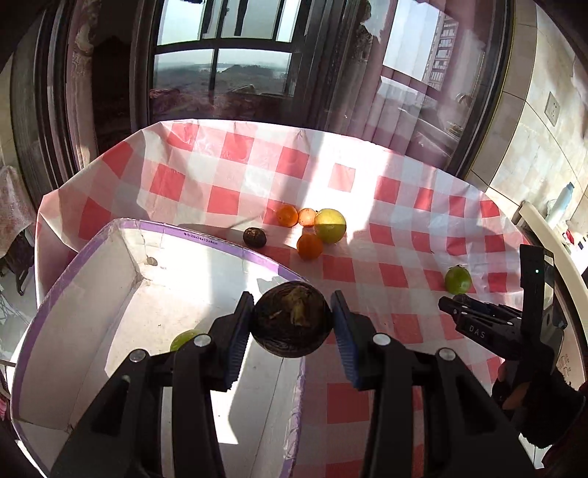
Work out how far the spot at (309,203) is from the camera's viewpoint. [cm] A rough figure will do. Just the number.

46

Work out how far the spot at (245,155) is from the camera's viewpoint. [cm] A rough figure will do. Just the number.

40

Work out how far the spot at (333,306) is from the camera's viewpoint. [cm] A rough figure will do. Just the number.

11

